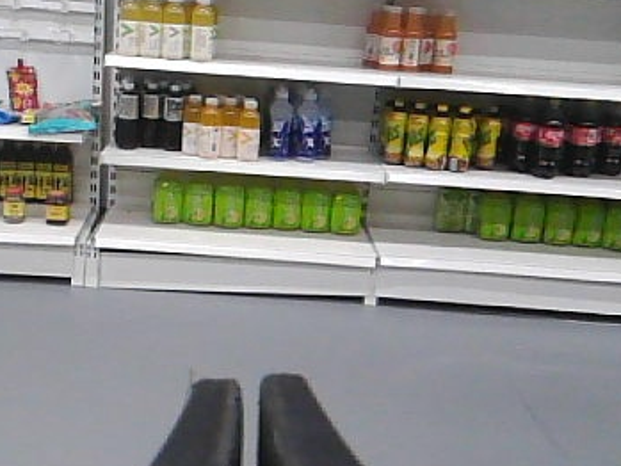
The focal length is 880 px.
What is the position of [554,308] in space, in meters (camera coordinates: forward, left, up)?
(2.795, -0.745, -0.233)

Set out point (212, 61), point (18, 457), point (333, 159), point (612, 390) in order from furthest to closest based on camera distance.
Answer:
point (333, 159) > point (212, 61) > point (612, 390) > point (18, 457)

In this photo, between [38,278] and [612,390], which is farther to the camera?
[38,278]

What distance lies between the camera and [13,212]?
269.0cm

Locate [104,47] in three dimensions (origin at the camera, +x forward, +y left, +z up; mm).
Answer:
(2804, 670, 603)

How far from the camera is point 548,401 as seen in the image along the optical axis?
228.7 cm

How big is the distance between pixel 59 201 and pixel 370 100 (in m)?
1.067

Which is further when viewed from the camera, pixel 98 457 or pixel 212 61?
pixel 212 61

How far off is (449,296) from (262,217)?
0.635m

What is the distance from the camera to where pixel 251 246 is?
8.913 ft

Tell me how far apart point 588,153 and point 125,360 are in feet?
5.162

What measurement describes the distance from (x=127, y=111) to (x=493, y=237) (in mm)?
1256

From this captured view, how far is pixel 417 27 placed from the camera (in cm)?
271.4

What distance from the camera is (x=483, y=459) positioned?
1.979 metres

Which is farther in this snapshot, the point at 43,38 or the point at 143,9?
the point at 43,38

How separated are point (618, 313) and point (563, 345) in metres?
0.305

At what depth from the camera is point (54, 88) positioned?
285.2 centimetres

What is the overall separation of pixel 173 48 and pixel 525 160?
3.774 ft

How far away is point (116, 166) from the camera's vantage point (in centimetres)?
288.3

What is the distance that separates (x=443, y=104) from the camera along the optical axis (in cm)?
282.9

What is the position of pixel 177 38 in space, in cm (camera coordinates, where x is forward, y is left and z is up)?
(255.2, 39.3, 57.2)

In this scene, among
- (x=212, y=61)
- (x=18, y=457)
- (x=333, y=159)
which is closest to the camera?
(x=18, y=457)

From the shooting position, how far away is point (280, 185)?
2824mm
